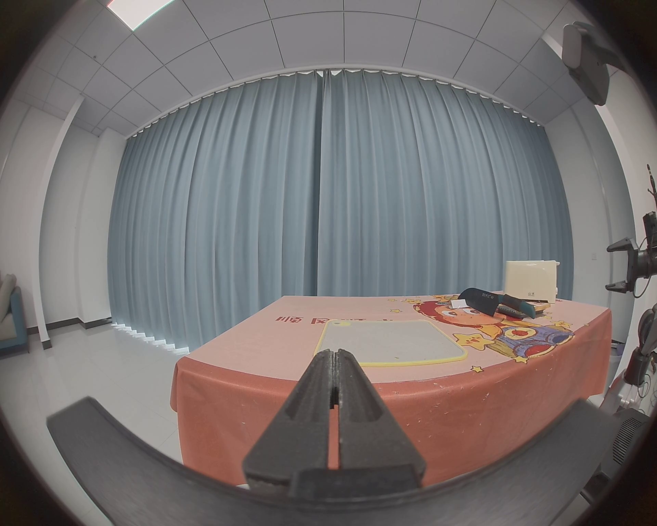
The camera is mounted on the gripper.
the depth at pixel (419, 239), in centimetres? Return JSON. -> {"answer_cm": 120.0}
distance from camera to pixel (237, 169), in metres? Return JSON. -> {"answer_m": 1.267}
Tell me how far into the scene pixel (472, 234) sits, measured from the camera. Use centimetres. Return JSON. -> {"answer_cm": 117.8}
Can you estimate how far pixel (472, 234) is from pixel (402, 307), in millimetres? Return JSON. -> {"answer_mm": 1175}
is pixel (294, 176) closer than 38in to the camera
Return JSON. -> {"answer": false}
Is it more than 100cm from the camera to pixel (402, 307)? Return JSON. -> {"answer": false}
